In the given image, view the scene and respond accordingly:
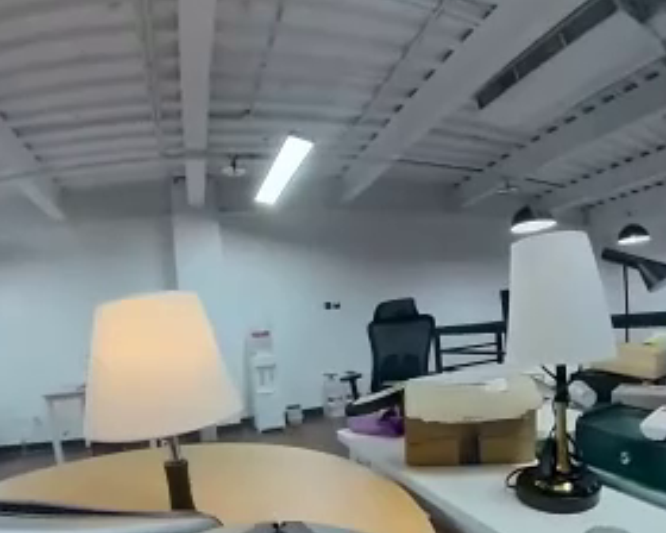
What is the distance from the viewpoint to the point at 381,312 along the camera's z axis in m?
2.682

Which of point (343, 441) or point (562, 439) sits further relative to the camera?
point (343, 441)

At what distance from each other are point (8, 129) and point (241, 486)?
3.325 meters

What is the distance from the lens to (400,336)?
2583mm

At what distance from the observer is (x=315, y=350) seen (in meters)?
4.298

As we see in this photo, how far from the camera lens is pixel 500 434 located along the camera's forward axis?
59.9 centimetres

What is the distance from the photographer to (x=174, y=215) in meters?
3.868

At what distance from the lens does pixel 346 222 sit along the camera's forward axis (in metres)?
4.758

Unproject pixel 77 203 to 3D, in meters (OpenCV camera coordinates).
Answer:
(-2.906, -0.857, 3.589)

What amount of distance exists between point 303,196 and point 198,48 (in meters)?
2.829

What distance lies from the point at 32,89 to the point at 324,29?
207.5 centimetres

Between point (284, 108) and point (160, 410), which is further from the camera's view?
point (284, 108)

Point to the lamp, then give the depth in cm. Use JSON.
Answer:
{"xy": [153, 374], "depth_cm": 35.3}

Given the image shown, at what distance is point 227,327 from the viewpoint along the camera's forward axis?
3895 mm

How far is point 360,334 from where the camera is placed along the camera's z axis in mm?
4558

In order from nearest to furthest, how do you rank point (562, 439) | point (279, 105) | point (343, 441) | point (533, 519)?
point (533, 519), point (562, 439), point (343, 441), point (279, 105)

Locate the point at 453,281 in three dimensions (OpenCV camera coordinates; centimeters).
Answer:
(173.4, 19.1, 517.7)

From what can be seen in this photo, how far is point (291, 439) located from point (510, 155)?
424.0 centimetres
